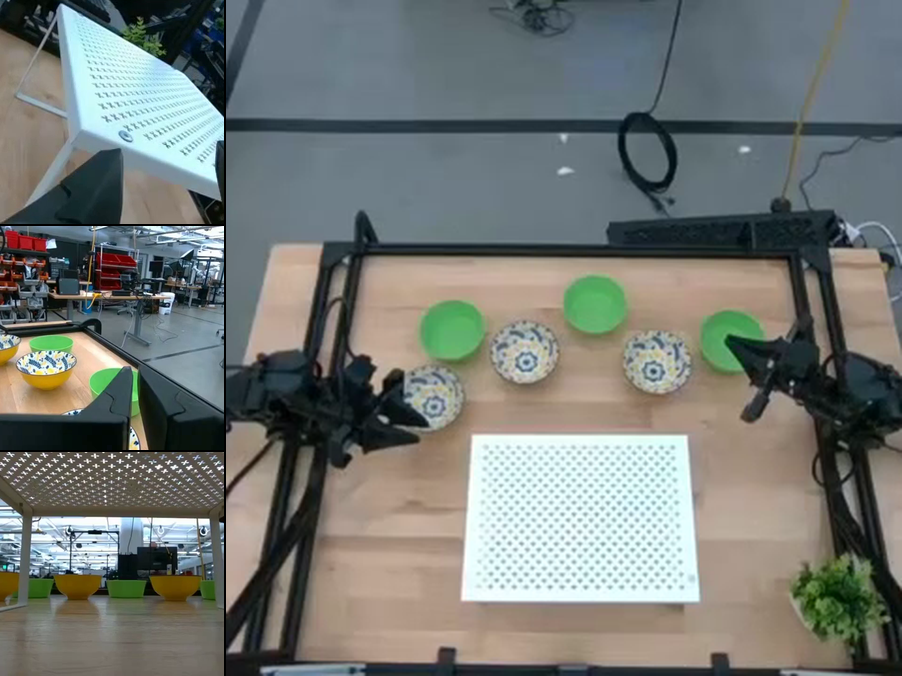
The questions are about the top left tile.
What depth would a depth sensor at the camera report for the point at x=185, y=121? Use mm.
Answer:
302 mm
The point at x=134, y=145 and the point at x=61, y=135: which is further from the camera?
Answer:
The point at x=61, y=135
Depth estimate for the point at x=115, y=114, please. Use mm.
Answer:
220 mm
